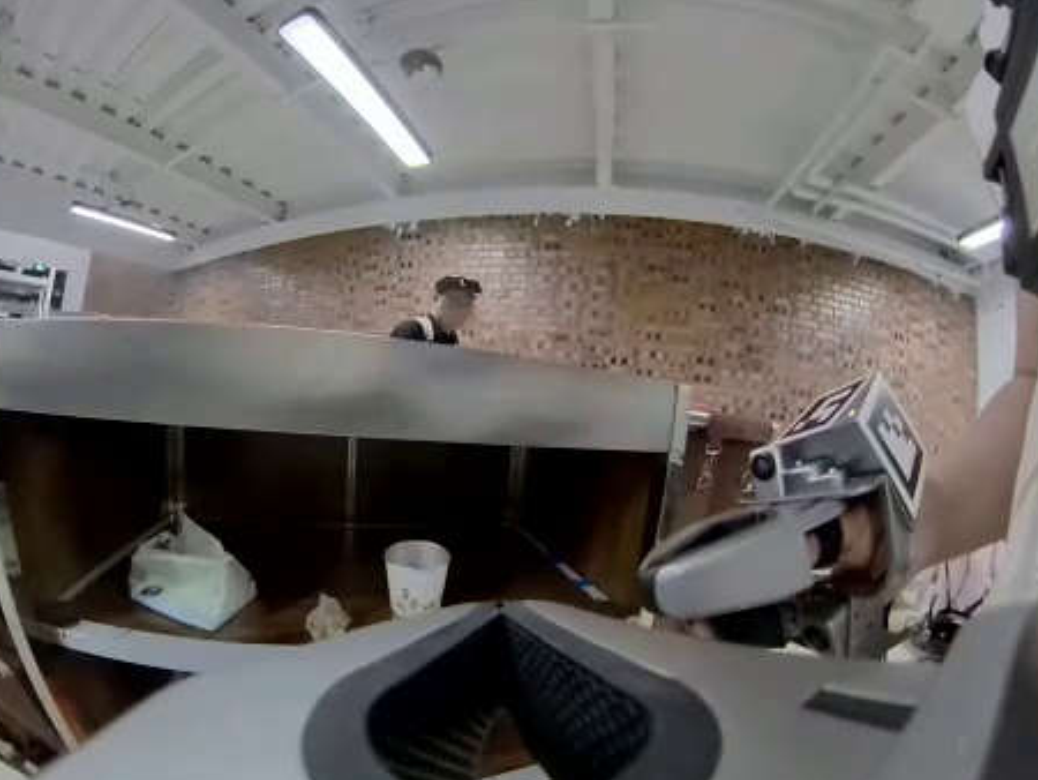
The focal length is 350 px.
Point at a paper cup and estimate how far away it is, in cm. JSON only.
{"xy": [416, 575], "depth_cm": 35.0}
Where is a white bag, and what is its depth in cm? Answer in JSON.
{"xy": [197, 585], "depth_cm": 30.2}
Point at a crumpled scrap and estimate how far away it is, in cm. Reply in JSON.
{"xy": [328, 617], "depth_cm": 34.2}
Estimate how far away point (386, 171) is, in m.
2.15
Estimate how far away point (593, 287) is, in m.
2.17
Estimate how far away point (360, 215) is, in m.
2.43
